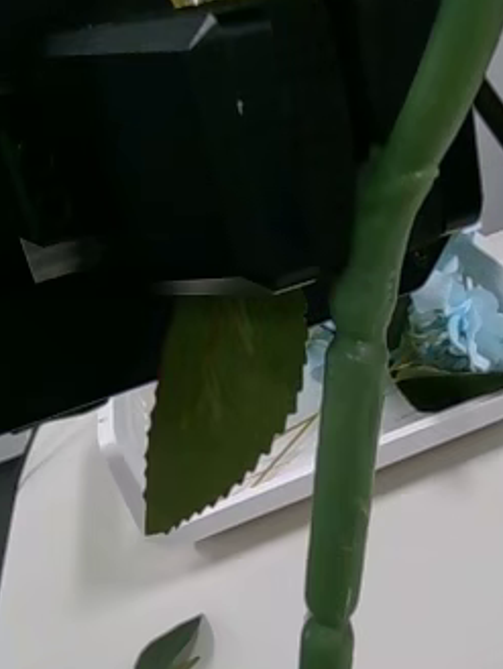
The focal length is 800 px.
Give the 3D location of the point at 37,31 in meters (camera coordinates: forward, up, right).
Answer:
(0.117, 0.041, -0.029)

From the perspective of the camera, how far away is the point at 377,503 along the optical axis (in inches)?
24.75

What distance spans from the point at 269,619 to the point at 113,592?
156 millimetres

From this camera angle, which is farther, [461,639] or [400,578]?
[400,578]

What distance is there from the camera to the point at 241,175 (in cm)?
8.1

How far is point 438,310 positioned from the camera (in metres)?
0.645

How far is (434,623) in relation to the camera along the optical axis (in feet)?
1.641

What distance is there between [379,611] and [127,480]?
21.9 centimetres

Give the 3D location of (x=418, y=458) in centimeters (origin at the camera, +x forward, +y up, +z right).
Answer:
(66.2, -10.5, 14.1)

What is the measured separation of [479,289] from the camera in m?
0.647

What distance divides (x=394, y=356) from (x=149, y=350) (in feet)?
1.892

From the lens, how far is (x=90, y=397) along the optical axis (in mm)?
126

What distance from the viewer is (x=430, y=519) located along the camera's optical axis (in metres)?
0.589

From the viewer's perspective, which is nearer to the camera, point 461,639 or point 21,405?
point 21,405

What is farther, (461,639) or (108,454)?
(108,454)

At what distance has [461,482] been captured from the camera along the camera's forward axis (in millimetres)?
615

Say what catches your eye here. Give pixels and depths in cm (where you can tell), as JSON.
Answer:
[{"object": "green stem", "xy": [347, 452]}, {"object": "blue flower", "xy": [465, 322], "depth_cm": 61.8}]

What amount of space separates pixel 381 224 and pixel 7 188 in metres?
0.057
